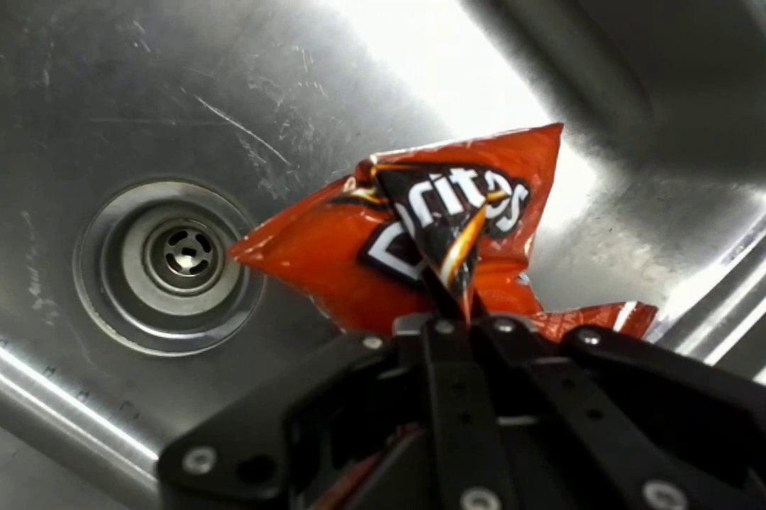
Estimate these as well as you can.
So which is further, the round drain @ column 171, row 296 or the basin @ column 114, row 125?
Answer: round drain
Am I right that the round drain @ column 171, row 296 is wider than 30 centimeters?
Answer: nope
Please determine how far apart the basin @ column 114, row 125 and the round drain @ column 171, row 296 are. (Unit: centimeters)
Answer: 12.0
